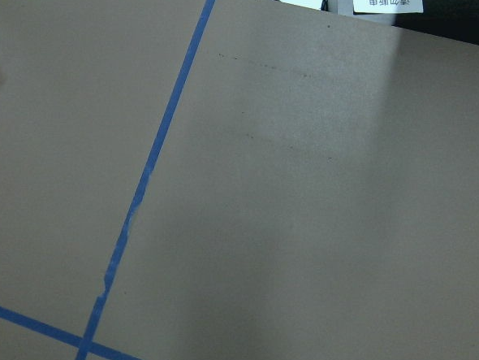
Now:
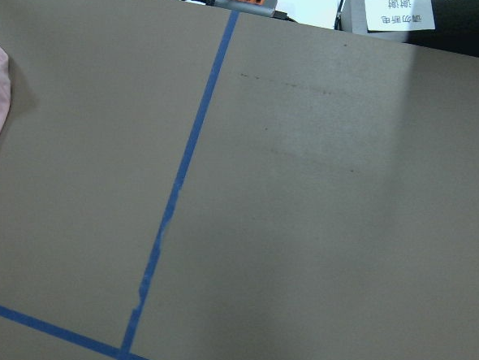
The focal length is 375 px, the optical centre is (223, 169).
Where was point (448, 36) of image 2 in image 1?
[436, 19]
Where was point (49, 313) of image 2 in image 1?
[11, 299]
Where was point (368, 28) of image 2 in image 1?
[355, 10]
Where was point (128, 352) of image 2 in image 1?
[91, 341]
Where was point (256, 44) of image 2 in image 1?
[236, 23]
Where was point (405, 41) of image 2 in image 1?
[392, 23]
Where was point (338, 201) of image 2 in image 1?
[315, 190]
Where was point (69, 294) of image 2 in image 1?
[32, 280]
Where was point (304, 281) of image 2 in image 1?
[276, 271]
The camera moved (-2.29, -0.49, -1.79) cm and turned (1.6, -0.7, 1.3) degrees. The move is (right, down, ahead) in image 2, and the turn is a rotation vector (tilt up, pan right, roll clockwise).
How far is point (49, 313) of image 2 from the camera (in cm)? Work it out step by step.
Match in image 1: (11, 299)
Lens distortion: small
Without the rotation = (11, 299) rotated by (-1.6, 0.7, -1.3) degrees = (18, 315)
Disparity in x = 18 - 49 = -31 px
Pixels from centre = 18 - 223 = -205 px
Depth = (focal length · move right - pixels from centre · move ahead) / disparity = (375 · (-2.29) - (-205) · (-1.79)) / (-31) = (-858.75 - 366.95) / (-31) = -1225.7 / (-31) = 39.5 cm
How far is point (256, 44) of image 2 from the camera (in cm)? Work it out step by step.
Match in image 1: (236, 23)
Lens distortion: small
Without the rotation = (236, 23) rotated by (-1.6, 0.7, -1.3) degrees = (237, 35)
Disparity in x = 237 - 256 = -19 px
Pixels from centre = 237 - 223 = 14 px
Depth = (focal length · move right - pixels from centre · move ahead) / disparity = (375 · (-2.29) - 14 · (-1.79)) / (-19) = (-858.75 - (-25.06)) / (-19) = -833.69 / (-19) = 43.9 cm
